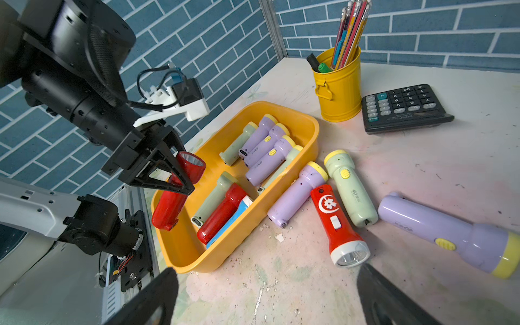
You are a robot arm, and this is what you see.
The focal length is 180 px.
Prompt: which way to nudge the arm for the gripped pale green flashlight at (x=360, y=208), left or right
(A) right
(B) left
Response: A

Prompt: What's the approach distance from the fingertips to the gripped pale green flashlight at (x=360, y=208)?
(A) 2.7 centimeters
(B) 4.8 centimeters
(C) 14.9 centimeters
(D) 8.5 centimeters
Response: C

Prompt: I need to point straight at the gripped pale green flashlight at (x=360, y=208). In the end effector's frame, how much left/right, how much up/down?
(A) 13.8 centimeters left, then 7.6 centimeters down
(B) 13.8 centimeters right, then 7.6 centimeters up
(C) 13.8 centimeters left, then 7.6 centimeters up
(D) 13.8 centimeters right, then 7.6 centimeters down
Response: D

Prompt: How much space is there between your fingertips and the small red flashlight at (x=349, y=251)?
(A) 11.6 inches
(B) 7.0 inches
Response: B

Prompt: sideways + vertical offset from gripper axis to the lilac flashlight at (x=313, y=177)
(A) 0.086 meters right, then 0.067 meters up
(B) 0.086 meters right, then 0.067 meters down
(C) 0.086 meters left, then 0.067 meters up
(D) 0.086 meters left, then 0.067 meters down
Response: B

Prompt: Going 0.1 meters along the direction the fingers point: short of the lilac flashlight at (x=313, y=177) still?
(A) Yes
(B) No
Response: A

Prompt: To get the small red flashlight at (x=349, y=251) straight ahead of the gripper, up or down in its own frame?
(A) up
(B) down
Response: B

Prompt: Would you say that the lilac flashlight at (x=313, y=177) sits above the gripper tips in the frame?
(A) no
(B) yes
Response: B

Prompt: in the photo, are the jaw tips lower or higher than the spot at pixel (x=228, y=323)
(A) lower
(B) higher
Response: B

